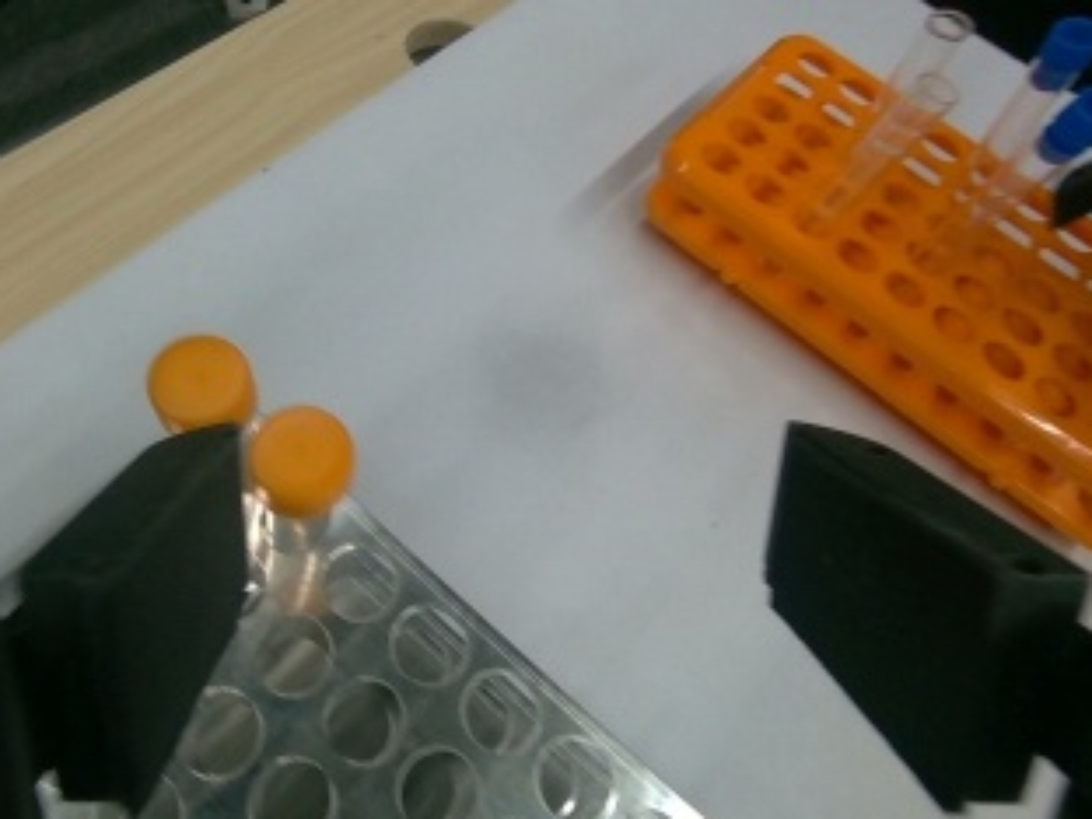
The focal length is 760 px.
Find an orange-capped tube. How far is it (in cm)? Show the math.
Pixel: (201, 379)
Edges: (148, 388), (252, 377)
Span in the image = √((252 − 148)² + (388 − 377)²) = 105 px
True span ≈ 2.1 cm
Depth = focal length × true span / span in the image = 760 × 2.1 / 105 = 15.2 cm
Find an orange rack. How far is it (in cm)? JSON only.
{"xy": [1016, 348], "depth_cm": 29.2}
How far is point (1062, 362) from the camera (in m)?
0.30
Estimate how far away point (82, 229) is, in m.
0.34
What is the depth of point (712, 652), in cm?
27.2
